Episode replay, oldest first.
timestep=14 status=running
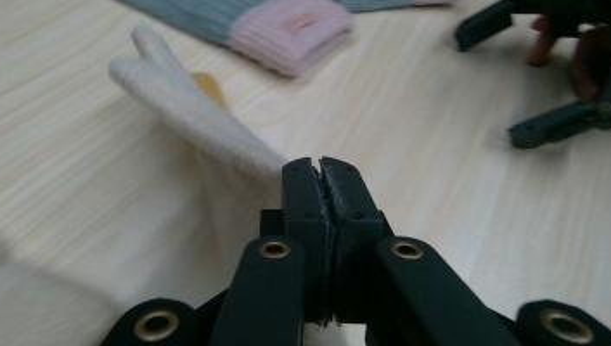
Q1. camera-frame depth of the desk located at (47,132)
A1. approx. 19.2 centimetres

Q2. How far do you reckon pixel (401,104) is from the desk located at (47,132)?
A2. approx. 21.1 centimetres

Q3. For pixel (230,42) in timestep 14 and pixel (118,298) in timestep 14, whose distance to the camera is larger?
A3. pixel (230,42) in timestep 14

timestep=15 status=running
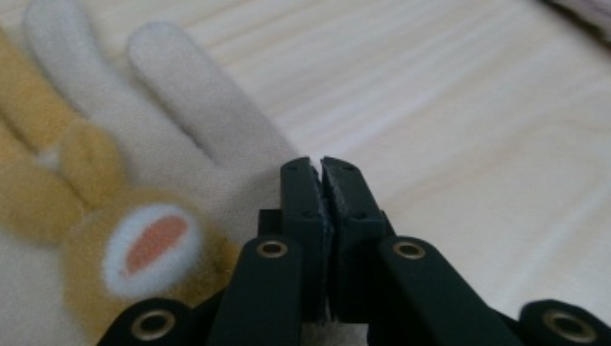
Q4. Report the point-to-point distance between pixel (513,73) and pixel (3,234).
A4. approx. 18.8 centimetres

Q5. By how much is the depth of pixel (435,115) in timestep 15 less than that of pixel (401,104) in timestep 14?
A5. 11.0 centimetres

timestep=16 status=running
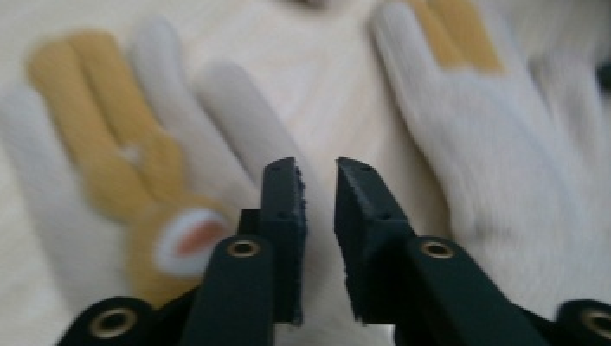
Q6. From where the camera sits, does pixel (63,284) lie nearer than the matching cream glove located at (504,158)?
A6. yes

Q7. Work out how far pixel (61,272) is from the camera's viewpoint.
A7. approx. 12.7 centimetres

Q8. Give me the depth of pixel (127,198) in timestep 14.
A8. approx. 18.1 centimetres

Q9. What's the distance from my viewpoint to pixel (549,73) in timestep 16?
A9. approx. 19.9 centimetres

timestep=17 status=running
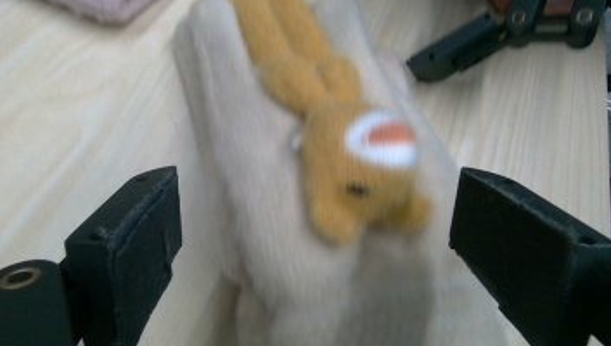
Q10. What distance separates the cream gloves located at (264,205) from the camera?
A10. approx. 12.6 centimetres

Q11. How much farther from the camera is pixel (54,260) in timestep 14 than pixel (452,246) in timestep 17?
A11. 5.6 centimetres

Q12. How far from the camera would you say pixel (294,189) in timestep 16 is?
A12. approx. 9.0 centimetres

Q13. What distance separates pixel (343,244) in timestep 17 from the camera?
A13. approx. 11.8 centimetres

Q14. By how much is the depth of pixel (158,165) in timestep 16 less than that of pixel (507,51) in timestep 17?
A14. 9.4 centimetres

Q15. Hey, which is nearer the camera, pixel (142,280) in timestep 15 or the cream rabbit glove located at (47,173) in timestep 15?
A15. pixel (142,280) in timestep 15

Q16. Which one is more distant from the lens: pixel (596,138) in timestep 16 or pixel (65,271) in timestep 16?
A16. pixel (596,138) in timestep 16

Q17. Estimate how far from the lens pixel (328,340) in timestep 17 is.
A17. approx. 9.4 centimetres

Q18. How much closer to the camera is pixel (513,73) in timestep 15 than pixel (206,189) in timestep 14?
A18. 3.2 centimetres

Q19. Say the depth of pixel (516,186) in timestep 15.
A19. approx. 13.4 centimetres

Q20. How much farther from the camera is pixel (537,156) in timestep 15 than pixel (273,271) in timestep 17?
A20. 2.3 centimetres

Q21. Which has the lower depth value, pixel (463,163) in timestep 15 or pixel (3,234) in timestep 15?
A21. pixel (3,234) in timestep 15

